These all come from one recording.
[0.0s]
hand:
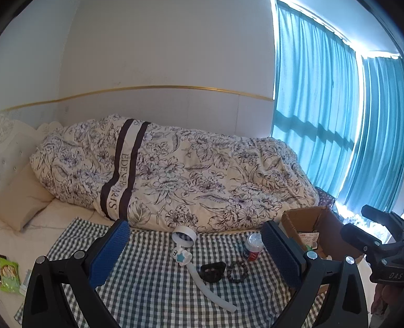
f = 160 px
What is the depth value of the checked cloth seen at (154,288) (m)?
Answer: The camera is 0.321 m from the checked cloth seen at (154,288).
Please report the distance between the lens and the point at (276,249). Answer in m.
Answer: Roughly 0.082 m.
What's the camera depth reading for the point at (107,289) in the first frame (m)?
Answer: It's 0.278 m away.
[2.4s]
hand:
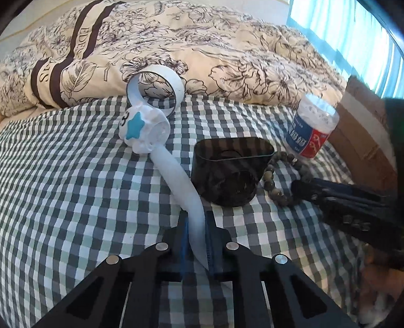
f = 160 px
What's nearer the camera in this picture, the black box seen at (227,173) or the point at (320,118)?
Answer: The closer one is the black box seen at (227,173).
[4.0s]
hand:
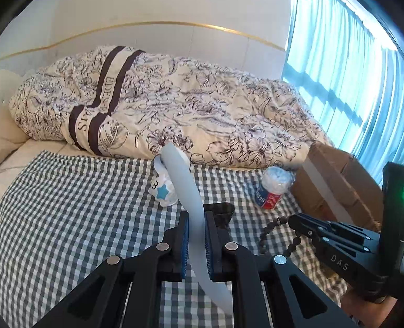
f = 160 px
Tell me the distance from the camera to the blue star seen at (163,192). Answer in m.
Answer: Depth: 0.284 m.
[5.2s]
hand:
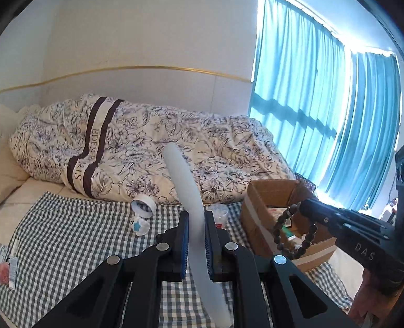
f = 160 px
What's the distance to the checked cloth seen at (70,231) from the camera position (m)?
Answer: I'd estimate 0.337 m.
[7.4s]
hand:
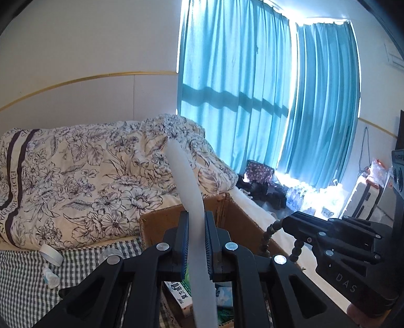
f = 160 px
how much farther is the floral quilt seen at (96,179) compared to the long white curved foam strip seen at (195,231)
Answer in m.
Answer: About 0.398 m further away.
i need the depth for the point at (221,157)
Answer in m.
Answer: That's 1.658 m.
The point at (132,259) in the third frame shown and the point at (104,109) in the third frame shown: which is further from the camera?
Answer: The farther one is the point at (104,109) in the third frame shown.
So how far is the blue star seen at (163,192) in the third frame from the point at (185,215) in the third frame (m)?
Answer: Roughly 0.185 m in a straight line.
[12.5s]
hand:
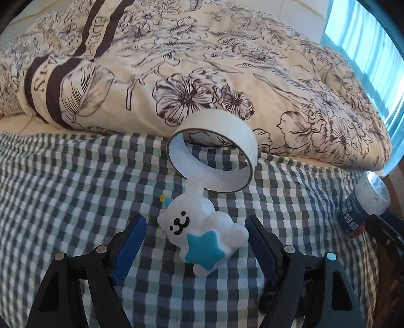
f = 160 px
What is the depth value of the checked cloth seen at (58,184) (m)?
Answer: The depth is 0.128 m.
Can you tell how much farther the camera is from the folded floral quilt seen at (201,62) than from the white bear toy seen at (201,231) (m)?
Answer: Estimated 0.114 m.
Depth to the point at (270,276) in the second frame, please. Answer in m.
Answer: Roughly 0.059 m.
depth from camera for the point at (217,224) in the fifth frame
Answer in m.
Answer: Estimated at 0.427 m.
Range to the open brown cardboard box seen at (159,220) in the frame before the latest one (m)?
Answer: It's about 0.335 m away.
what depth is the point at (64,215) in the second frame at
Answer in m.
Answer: It's 0.103 m away.
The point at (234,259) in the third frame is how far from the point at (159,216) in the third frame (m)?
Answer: roughly 0.236 m
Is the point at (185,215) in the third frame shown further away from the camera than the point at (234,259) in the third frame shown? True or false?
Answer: True
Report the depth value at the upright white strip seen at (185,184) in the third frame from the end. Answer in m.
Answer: Somewhere near 0.125 m.
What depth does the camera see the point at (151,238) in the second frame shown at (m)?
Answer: 0.108 m, roughly.
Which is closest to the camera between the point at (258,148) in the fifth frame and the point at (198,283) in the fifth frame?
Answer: The point at (198,283) in the fifth frame is closest.
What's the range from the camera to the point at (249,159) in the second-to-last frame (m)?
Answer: Roughly 1.931 m.
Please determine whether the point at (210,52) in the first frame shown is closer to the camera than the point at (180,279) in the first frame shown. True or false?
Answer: False
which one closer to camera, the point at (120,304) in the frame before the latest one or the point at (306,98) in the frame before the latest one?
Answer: The point at (120,304) in the frame before the latest one is closer.
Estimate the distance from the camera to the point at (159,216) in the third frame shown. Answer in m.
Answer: Estimated at 0.277 m.
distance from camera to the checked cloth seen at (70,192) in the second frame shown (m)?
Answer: About 0.121 m.
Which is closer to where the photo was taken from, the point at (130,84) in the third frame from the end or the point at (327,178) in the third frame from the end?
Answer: The point at (130,84) in the third frame from the end is closer.
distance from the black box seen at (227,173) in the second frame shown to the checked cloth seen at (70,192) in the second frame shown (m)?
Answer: Roughly 0.153 m.
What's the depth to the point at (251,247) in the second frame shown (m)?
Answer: About 0.110 m.
